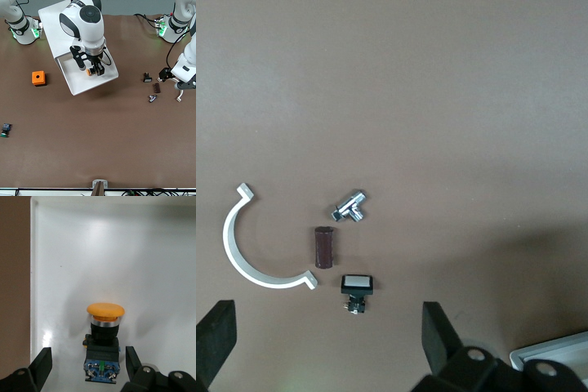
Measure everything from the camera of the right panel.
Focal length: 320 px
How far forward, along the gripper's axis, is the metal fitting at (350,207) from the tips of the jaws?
~12in
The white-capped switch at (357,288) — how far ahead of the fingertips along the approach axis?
~13in
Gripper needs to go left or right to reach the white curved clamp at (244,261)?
left
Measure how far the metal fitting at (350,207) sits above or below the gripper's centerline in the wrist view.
1in up
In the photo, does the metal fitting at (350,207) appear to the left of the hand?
no
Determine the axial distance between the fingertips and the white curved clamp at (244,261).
~14in
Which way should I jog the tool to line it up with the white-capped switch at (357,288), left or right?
right
